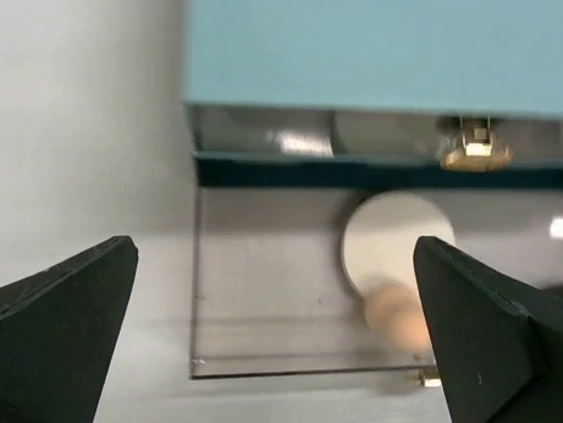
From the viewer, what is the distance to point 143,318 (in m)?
0.351

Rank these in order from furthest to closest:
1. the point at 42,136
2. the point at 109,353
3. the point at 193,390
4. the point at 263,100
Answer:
the point at 42,136
the point at 193,390
the point at 263,100
the point at 109,353

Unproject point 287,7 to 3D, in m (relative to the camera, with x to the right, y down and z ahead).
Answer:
(0.003, -0.102, 0.236)

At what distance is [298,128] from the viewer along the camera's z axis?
258 mm

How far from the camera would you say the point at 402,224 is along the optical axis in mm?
361

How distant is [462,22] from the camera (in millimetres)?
246

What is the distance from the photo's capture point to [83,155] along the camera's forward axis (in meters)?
0.372

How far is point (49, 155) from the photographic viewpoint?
36.9 cm

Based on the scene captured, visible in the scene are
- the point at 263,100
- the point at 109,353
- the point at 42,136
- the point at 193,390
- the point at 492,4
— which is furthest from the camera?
the point at 42,136

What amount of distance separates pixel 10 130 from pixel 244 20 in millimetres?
238

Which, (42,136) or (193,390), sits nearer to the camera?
(193,390)

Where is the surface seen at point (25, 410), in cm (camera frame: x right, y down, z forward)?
(-4.7, 3.7, 9.0)

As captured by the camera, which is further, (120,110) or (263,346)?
(120,110)

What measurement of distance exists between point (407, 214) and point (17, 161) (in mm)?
298

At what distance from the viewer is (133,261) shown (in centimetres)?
14.6

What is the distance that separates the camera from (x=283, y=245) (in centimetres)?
37.3

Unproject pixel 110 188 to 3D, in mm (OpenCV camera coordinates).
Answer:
(-130, -17, 369)

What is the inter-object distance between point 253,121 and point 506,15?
0.150m

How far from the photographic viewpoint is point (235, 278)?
0.364 meters

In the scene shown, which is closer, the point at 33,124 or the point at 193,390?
the point at 193,390

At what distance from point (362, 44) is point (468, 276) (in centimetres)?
16.4

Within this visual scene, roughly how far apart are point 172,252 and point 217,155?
0.103 metres

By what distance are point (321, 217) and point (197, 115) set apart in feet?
0.564
